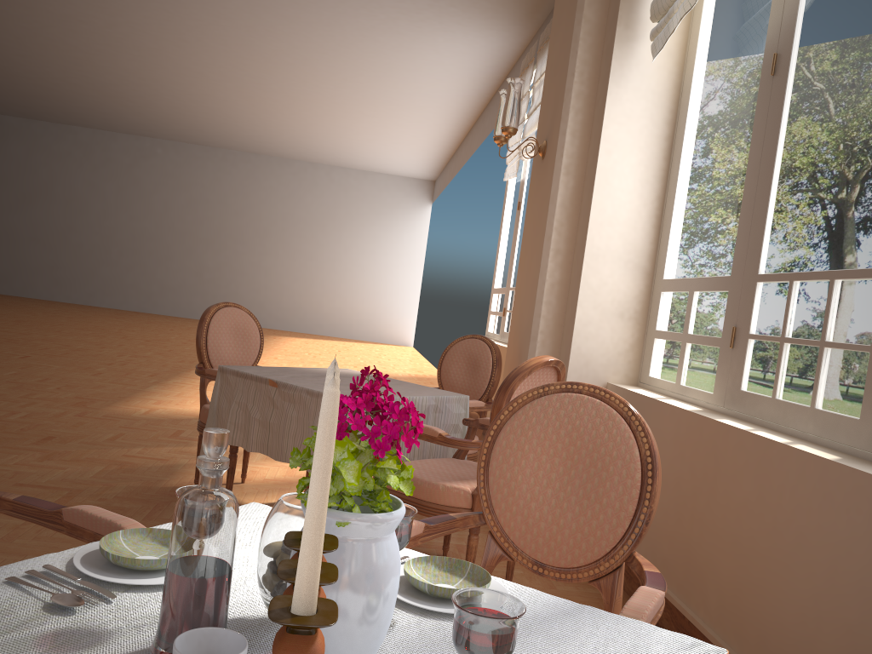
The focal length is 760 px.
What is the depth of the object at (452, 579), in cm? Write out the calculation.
Edges: (404, 570), (491, 580)
Real size ~ 11.6 cm
Apparent size = sqrt((491 - 404)**2 + (580 - 570)**2) = 88 px
Distance from the camera = focal length * real size / apparent size = 760 * 11.6 / 88 = 100.2 cm
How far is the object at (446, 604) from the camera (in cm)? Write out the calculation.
Edges: (399, 583), (508, 591)
Real size ~ 14.4 cm
Apparent size = sqrt((508 - 399)**2 + (591 - 583)**2) = 109 px
Distance from the camera = focal length * real size / apparent size = 760 * 14.4 / 109 = 100.4 cm
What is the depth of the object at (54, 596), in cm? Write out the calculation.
Edges: (5, 580), (84, 603)
Real size ~ 9.0 cm
Apparent size = sqrt((84 - 5)**2 + (603 - 580)**2) = 82 px
Distance from the camera = focal length * real size / apparent size = 760 * 9.0 / 82 = 83.4 cm
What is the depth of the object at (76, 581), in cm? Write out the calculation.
Edges: (44, 565), (116, 597)
Real size ~ 9.1 cm
Apparent size = sqrt((116 - 44)**2 + (597 - 565)**2) = 79 px
Distance from the camera = focal length * real size / apparent size = 760 * 9.1 / 79 = 87.5 cm
